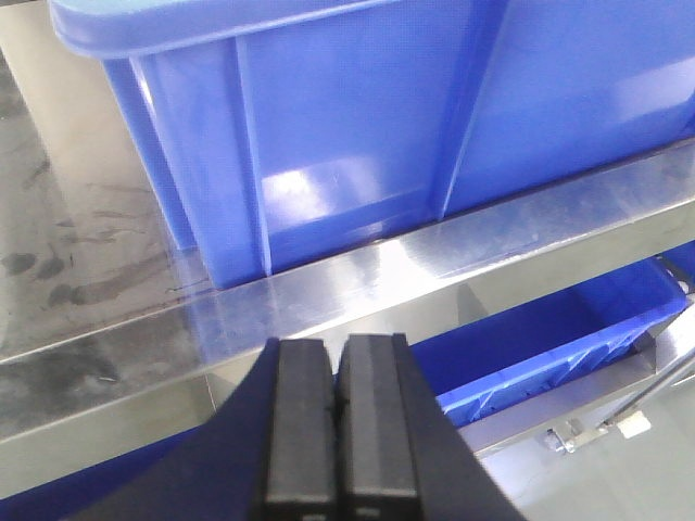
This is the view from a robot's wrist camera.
Point [599, 75] — depth?
Answer: 263 mm.
Order point [137, 35] and point [70, 322] by distance to the camera: which is closest?
Answer: Point [137, 35].
Quick one: depth of point [41, 360]?
Answer: 237 mm.
I'd like the distance from the camera to point [624, 350].
Answer: 779 mm.
please estimate depth for point [209, 448]
Answer: 78 mm.
